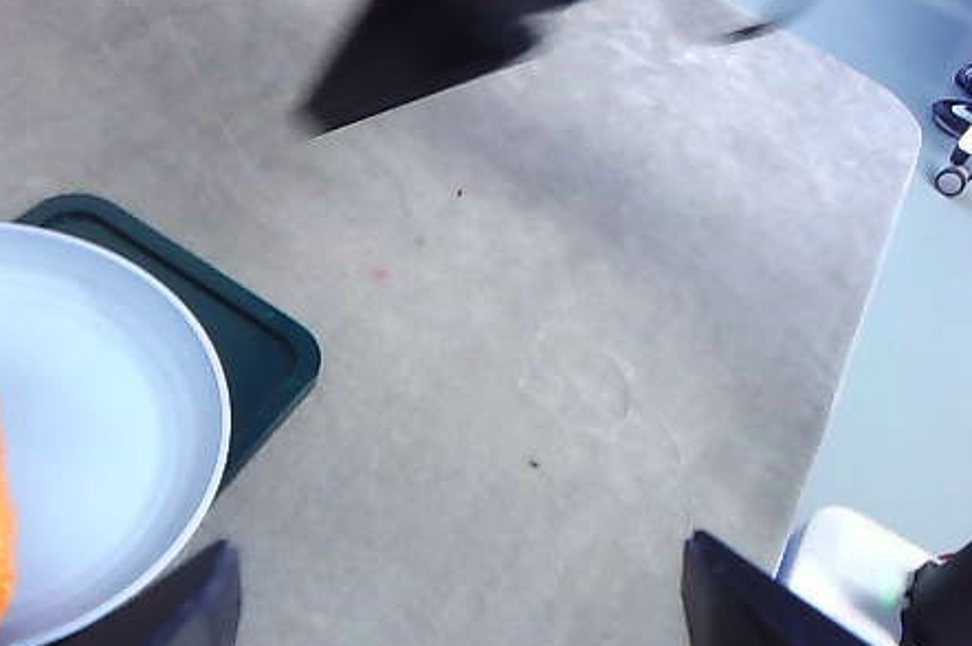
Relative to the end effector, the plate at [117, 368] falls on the left.
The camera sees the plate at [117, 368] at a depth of 18.0 inches.
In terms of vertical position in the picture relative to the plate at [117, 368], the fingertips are further down.
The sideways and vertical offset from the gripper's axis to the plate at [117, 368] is 6.3 inches left and 4.3 inches down.
